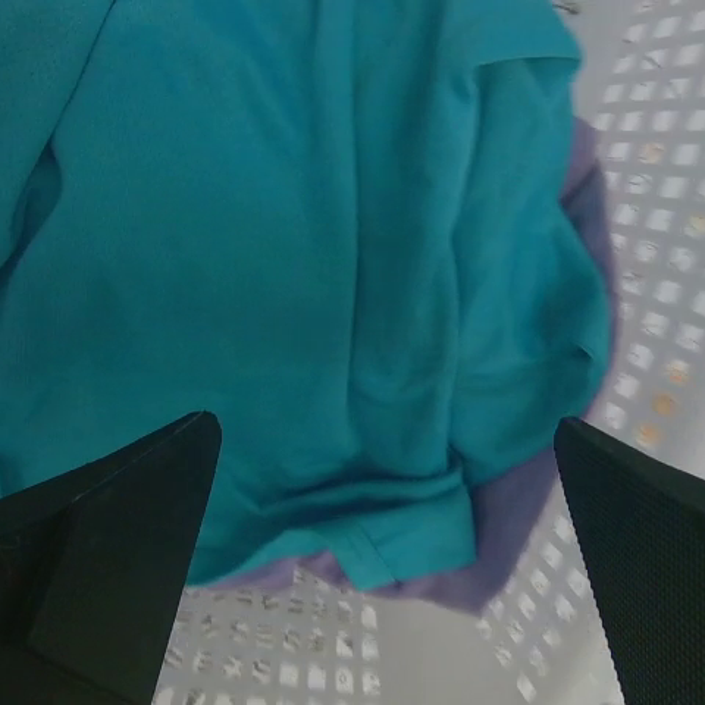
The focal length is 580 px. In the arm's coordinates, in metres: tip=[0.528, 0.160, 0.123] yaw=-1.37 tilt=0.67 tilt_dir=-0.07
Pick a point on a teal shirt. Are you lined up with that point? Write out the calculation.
Teal shirt: at (276, 216)
Where the gripper would land if lowered vertically: (358, 383)
Gap right in the image ≈ -0.024 m
Gap up in the image ≈ 0.053 m
Image right, in the arm's axes = (cos(yaw), sin(yaw)) = (cos(-1.37), sin(-1.37)) = (0.199, -0.980)
Image up, in the arm's axes = (-sin(yaw), cos(yaw)) = (0.980, 0.199)
Move = gap right × image right + gap up × image up = -0.024 × (0.199, -0.980) + 0.053 × (0.980, 0.199) = (0.047, 0.034) m
Target = tip + move = (0.528, 0.160) + (0.047, 0.034) = (0.575, 0.194) m
Distance to move = √(0.047² + 0.034²) = 0.058 m
Lined up (within 0.02 m)? 0.058 ≥ 0.02, so no
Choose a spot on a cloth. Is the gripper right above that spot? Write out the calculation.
Cloth: at (508, 505)
Where the gripper would land if lowered vertically: (358, 383)
Gap right in the image ≈ 0.052 m
Gap up in the image ≈ -0.046 m
Image right, in the arm's axes = (cos(yaw), sin(yaw)) = (cos(-1.37), sin(-1.37)) = (0.199, -0.980)
Image up, in the arm's axes = (-sin(yaw), cos(yaw)) = (0.980, 0.199)
Move = gap right × image right + gap up × image up = 0.052 × (0.199, -0.980) + (-0.046) × (0.980, 0.199) = (-0.035, -0.060) m
Target = tip + move = (0.528, 0.160) + (-0.035, -0.060) = (0.493, 0.100) m
Distance to move = √((-0.035)² + (-0.060)²) = 0.069 m
Lined up (within 0.02 m)? 0.069 ≥ 0.02, so no
